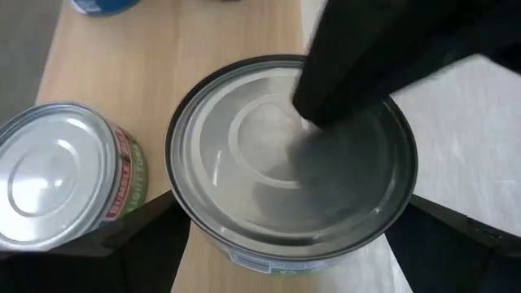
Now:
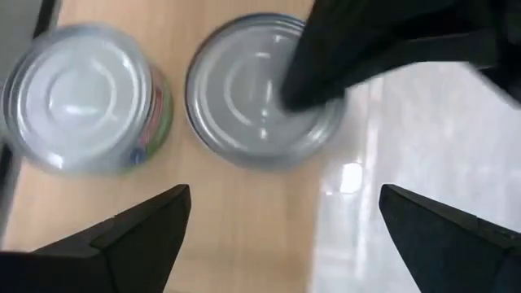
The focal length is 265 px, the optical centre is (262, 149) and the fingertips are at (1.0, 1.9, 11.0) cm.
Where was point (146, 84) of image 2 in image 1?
[110, 152]
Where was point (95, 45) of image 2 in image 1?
[58, 124]
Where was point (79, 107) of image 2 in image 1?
[42, 190]
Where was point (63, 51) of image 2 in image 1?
[23, 137]
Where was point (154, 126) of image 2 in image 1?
[123, 196]
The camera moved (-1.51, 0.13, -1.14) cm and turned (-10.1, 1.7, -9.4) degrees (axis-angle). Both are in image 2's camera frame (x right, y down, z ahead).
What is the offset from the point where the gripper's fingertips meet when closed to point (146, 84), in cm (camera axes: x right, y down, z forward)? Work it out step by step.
Match in image 1: (110, 152)
Lens distortion: small
Without the rotation = (110, 152) rotated by (10.1, -1.7, 9.4) degrees = (101, 78)
Shift in x = 101 - 146 = -45 px
Pixels from centre = 101 - 262 = -161 px
Depth = (focal length * move right - pixels from centre * move ahead) / shift = (265 * (-1.51) - (-161) * (-1.14)) / (-45) = (-400.15 - 183.54) / (-45) = -583.69 / (-45) = 13.0 cm
Right of the camera = (x - centre x) * depth / focal length = (146 - 262) * 13.0 / 265 = -5.7 cm
Down from the camera = (y - centre y) * depth / focal length = (84 - 149) * 13.0 / 265 = -3.2 cm
Offset = (right, down, depth) - fingertips = (-5.7, -3.2, 13.0) - (1.0, 1.9, 11.0) = (-6.7, -5.1, 2.0) cm
Is that point where the fingertips would close? no
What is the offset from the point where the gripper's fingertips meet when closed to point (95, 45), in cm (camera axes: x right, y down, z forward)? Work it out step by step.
Match in image 1: (58, 124)
Lens distortion: small
Without the rotation = (58, 124) rotated by (10.1, -1.7, 9.4) degrees = (47, 38)
Shift in x = 47 - 95 = -48 px
Pixels from centre = 47 - 262 = -215 px
Depth = (focal length * move right - pixels from centre * move ahead) / shift = (265 * (-1.51) - (-215) * (-1.14)) / (-48) = (-400.15 - 245.1) / (-48) = -645.25 / (-48) = 13.4 cm
Right of the camera ~ -8.6 cm
Down from the camera ~ -5.4 cm
Offset = (right, down, depth) - fingertips = (-8.6, -5.4, 13.4) - (1.0, 1.9, 11.0) = (-9.6, -7.3, 2.4) cm
Is that point where the fingertips would close? no
